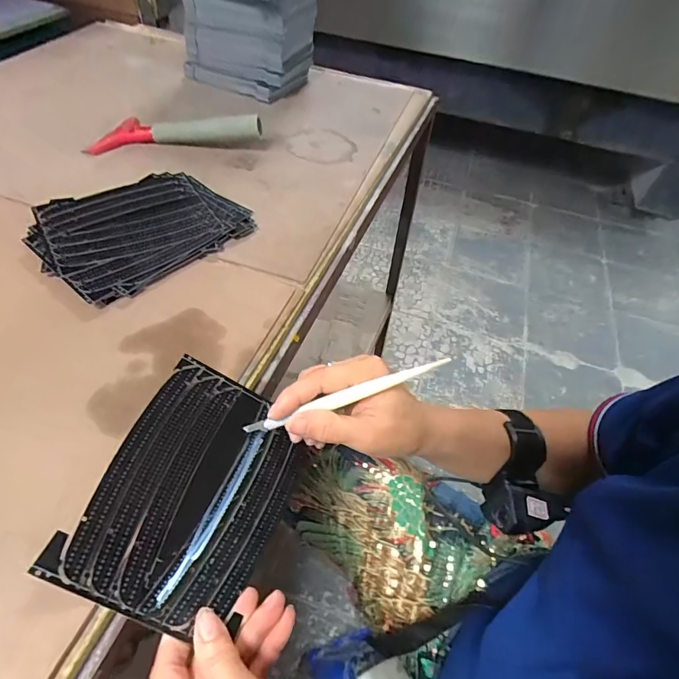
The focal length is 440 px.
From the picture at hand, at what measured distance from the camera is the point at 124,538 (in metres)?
0.26

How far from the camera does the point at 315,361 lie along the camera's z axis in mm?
997

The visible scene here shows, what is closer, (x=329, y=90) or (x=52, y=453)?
(x=52, y=453)

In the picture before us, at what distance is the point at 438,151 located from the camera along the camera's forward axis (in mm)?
1682

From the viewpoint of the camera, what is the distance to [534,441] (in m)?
0.37

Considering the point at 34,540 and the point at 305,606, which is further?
the point at 305,606

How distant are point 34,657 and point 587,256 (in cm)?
181.6

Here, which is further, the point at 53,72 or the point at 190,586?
the point at 53,72

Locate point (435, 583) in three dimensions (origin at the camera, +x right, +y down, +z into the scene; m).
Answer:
(0.099, 0.252, 0.451)

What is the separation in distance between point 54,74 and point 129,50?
180 millimetres

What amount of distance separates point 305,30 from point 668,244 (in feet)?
5.39

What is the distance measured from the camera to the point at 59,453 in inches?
11.55

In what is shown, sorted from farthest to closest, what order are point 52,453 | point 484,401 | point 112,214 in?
1. point 484,401
2. point 112,214
3. point 52,453

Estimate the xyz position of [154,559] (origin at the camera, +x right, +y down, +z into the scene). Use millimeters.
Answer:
(-111, 132, 262)

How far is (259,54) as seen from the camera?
2.152ft

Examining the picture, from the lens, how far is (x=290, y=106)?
2.202ft

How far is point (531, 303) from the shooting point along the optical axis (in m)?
1.46

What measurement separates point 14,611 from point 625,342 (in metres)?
1.54

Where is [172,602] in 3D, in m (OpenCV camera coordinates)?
(-0.098, 0.154, 0.255)

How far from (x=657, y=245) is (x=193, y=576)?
6.476ft

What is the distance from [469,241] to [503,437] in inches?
52.74

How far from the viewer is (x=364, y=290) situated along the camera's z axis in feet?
3.70

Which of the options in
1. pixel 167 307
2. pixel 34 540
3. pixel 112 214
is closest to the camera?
pixel 34 540
